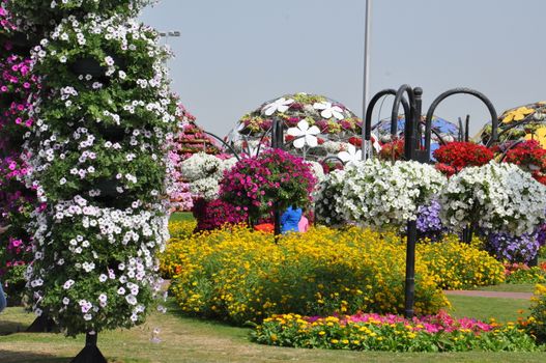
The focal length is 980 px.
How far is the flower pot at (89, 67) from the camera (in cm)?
891.4
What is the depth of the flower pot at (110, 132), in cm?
900.8
